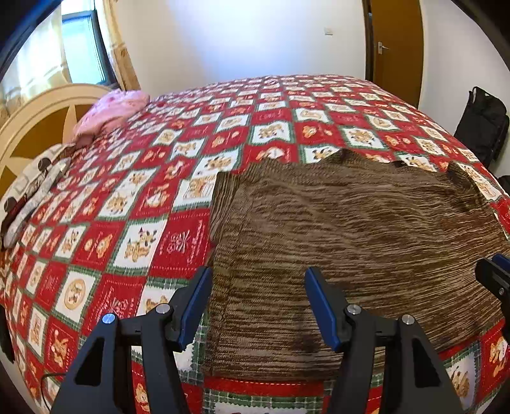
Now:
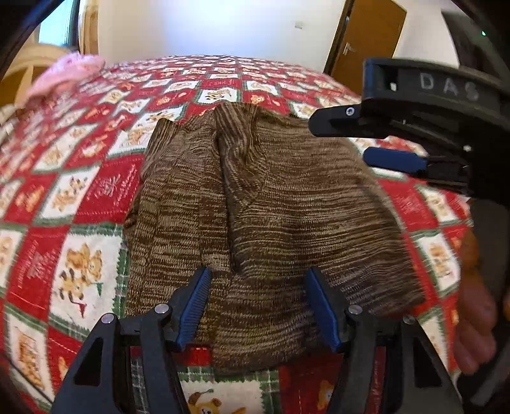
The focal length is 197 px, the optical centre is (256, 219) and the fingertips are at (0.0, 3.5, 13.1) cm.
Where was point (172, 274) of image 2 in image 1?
[244, 326]
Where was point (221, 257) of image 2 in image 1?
[287, 312]
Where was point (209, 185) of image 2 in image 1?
[275, 248]
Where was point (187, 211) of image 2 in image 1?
[256, 274]
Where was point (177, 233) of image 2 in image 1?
[248, 293]
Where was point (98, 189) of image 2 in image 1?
[169, 244]
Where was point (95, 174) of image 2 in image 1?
[163, 228]
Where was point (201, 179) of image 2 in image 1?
[267, 240]
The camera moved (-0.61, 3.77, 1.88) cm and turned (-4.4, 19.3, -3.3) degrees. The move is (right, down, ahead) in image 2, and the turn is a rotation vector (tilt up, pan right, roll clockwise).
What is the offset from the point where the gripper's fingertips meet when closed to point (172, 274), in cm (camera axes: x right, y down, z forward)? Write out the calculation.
Same point in image 1: (244, 326)
Lens distortion: too large to triangulate
Depth: about 11.4 cm
Right of the camera: about -5.4 cm
Down from the camera: about 3.5 cm
Offset = (right, down, depth) - fingertips = (-5.4, 3.5, 11.4) - (0.0, 3.5, 13.1) = (-5.4, 0.0, -1.7) cm
Between the fingers? no
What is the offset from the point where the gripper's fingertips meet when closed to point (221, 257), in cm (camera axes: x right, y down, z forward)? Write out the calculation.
Same point in image 1: (287, 312)
Lens distortion: too large to triangulate
Depth: about 12.2 cm
Right of the camera = (x - centre x) * depth / focal length = (221 - 256) * 12.2 / 197 = -2.2 cm
Down from the camera = (y - centre y) * depth / focal length = (257 - 219) * 12.2 / 197 = 2.4 cm
Offset = (right, down, depth) - fingertips = (-2.2, 2.4, 12.2) - (0.0, 3.5, 13.1) = (-2.2, -1.1, -0.9) cm
Between the fingers? maybe
